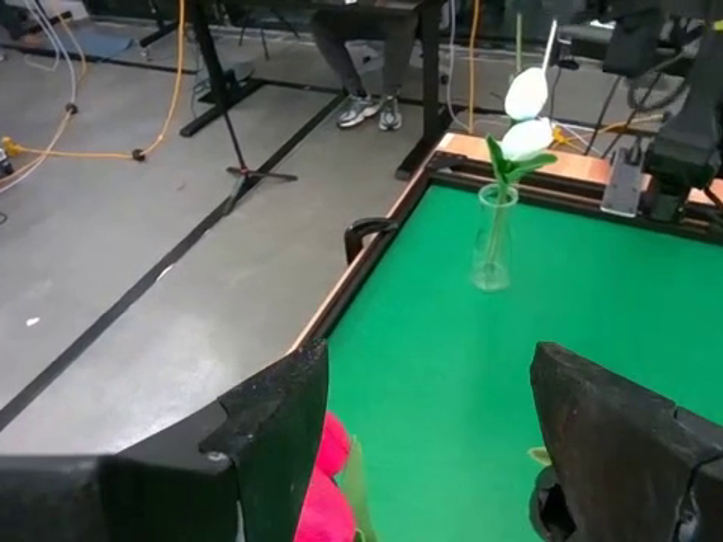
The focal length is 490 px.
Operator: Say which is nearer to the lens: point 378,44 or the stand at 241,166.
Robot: The stand at 241,166.
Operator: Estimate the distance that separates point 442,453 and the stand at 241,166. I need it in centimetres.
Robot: 209.6 cm.
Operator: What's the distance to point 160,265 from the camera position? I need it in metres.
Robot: 2.029 m.
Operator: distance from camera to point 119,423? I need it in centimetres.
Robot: 152.8 cm.
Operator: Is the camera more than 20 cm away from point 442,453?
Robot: Yes.
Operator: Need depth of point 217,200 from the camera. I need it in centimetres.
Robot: 230.3 cm.
